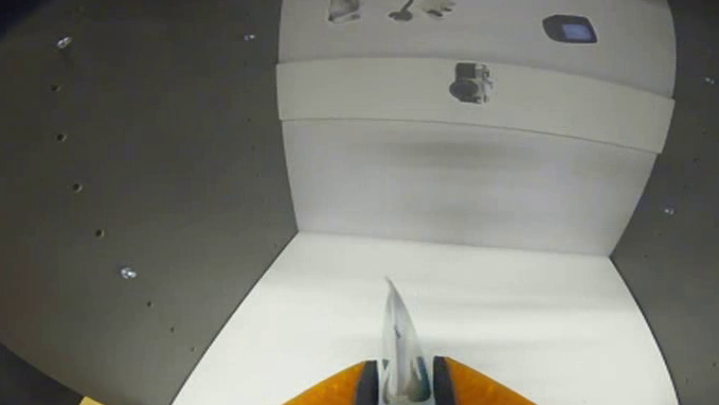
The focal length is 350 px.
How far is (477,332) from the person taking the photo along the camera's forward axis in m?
0.245

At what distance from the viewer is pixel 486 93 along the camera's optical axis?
28.1 cm

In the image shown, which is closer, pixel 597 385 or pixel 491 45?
pixel 597 385

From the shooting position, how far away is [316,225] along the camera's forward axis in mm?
403

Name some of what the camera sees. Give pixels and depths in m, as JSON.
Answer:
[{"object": "cabinet", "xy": [184, 172], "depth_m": 0.224}]

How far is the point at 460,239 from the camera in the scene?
1.188ft

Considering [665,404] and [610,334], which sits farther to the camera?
[610,334]

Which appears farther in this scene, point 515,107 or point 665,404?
point 515,107

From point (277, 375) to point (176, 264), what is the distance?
0.119 m

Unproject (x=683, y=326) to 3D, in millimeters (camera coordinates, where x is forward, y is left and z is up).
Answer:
(166, -254, -101)

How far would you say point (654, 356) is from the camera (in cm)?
18.4

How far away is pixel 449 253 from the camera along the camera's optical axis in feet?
1.151

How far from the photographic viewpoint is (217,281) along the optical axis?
26.7cm

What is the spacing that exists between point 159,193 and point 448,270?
0.263 meters

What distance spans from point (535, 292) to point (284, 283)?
0.789 ft

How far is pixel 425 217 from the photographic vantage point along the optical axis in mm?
361

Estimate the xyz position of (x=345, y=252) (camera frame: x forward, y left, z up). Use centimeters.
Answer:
(36.6, 1.5, -6.1)

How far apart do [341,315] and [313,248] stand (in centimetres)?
11.6
